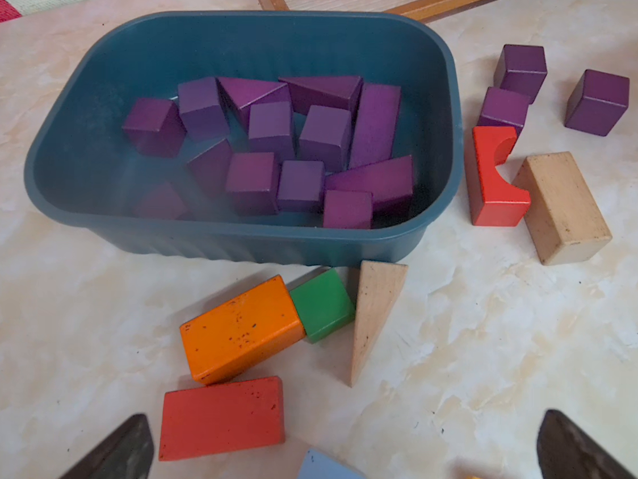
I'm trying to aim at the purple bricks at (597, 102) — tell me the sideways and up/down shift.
17.8 centimeters to the right, then 3.2 centimeters up

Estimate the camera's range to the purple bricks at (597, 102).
26.3 centimeters

